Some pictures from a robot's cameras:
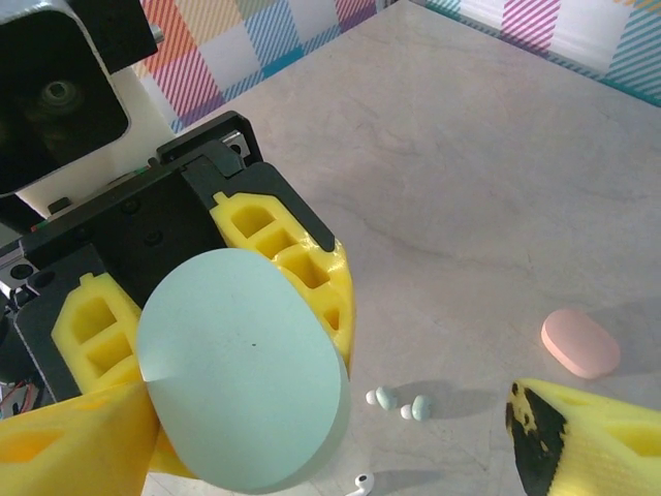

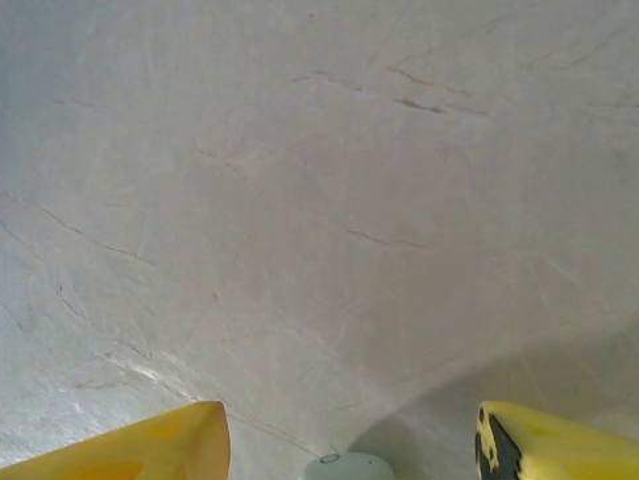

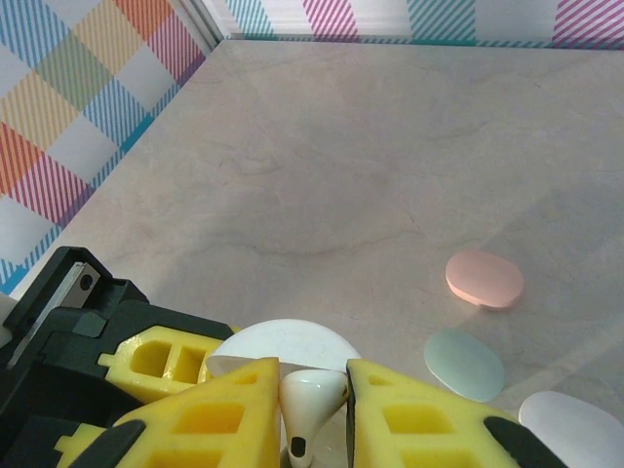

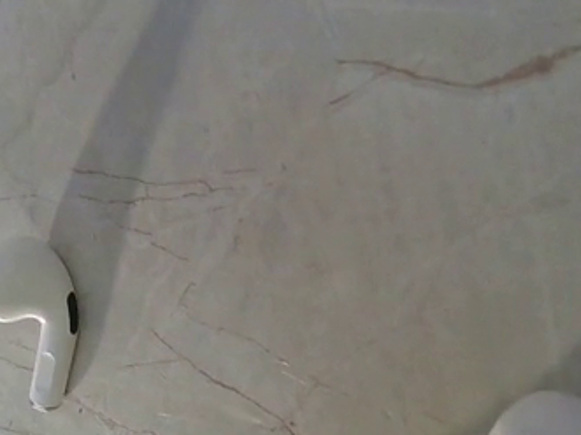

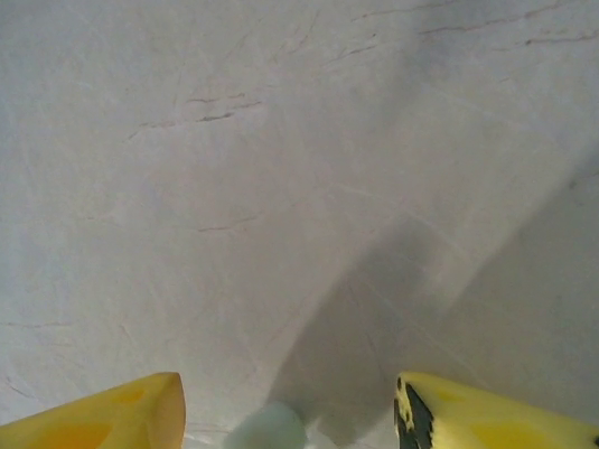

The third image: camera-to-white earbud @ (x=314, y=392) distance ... 3 inches
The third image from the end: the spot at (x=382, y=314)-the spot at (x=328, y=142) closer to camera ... the spot at (x=382, y=314)
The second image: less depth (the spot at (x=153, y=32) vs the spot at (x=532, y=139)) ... the spot at (x=532, y=139)
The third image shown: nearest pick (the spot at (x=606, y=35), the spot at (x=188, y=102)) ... the spot at (x=606, y=35)
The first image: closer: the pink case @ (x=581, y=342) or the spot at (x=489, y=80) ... the pink case @ (x=581, y=342)
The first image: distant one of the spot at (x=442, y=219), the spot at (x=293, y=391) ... the spot at (x=442, y=219)
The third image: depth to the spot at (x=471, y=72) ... 18 inches
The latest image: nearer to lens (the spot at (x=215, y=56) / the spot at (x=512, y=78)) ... the spot at (x=512, y=78)
